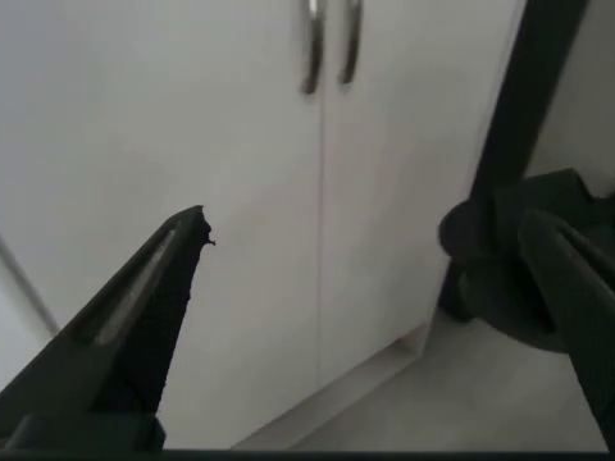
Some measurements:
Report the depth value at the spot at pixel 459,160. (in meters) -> 0.412m
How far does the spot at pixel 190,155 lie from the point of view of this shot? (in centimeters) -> 24.5cm
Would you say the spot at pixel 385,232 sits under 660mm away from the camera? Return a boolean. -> true
